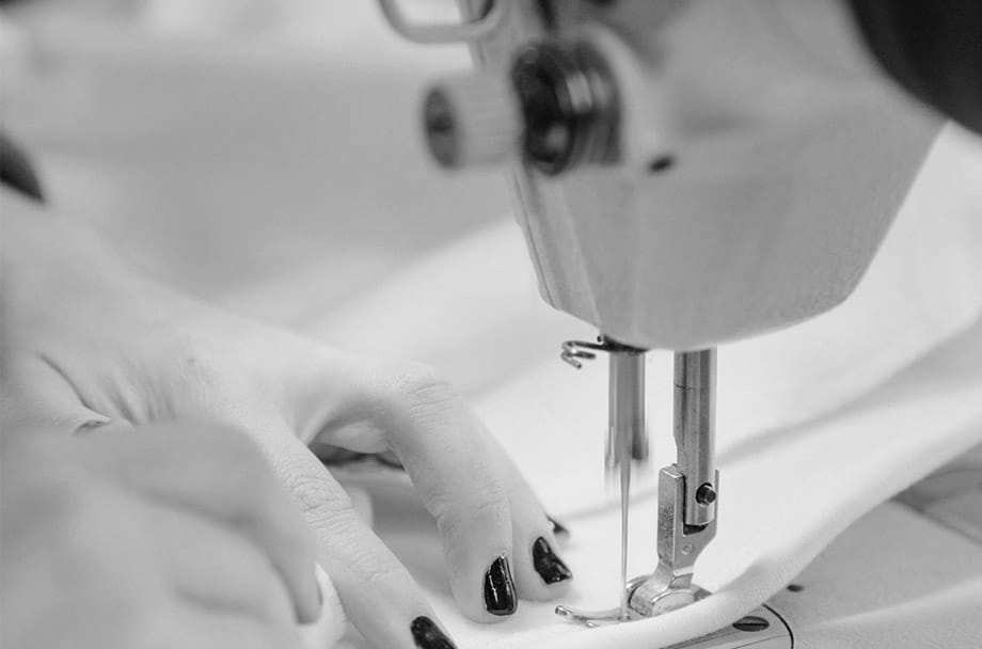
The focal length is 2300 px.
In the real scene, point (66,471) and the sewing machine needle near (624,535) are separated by 12.5 centimeters, point to point.
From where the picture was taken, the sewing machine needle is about 43.2 centimeters away.
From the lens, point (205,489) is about 34.9 centimeters away.
